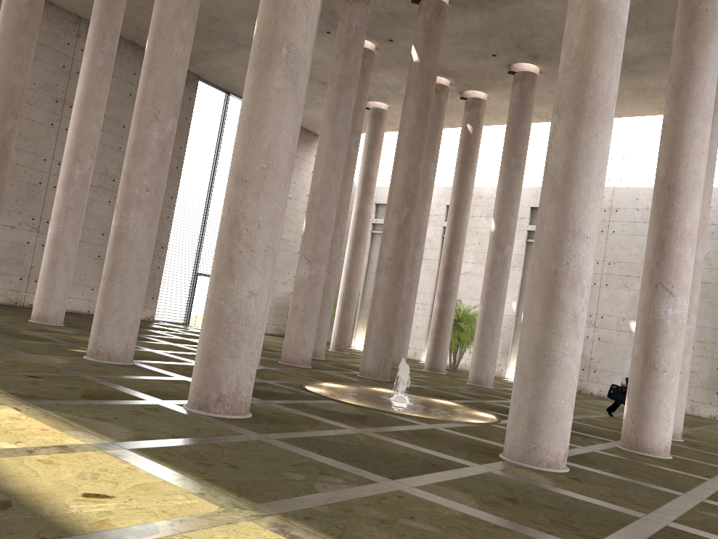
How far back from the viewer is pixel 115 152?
24.6 metres

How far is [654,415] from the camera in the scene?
425 inches

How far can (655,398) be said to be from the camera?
10828 millimetres

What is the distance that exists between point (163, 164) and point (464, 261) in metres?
19.2

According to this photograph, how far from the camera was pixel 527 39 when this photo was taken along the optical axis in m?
19.3

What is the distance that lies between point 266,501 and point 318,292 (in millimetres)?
12158

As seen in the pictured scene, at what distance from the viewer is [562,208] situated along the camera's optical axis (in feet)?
27.1

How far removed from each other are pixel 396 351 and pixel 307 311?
21.5 feet

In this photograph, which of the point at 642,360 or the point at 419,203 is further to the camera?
the point at 419,203

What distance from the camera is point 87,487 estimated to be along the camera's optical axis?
4.50 metres

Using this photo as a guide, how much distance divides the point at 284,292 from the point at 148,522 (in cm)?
2844

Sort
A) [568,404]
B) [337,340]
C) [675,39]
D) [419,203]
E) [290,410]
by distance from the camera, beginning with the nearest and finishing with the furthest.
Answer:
1. [568,404]
2. [290,410]
3. [675,39]
4. [419,203]
5. [337,340]

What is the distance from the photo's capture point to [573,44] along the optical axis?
8.54 metres

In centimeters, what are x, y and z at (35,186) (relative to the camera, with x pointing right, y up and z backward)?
(-1122, 288, -2235)

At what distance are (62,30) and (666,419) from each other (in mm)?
22403

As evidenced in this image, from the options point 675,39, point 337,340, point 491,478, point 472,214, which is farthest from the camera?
point 472,214

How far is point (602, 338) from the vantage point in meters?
24.8

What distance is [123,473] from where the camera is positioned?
16.3 feet

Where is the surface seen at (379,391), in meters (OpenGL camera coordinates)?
(0.44, -2.63, -13.83)

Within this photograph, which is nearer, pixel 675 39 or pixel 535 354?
pixel 535 354

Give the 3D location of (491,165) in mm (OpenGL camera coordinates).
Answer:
(5941, 4683, -28950)

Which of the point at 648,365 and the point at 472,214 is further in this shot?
the point at 472,214

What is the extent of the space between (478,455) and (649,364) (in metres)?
4.44
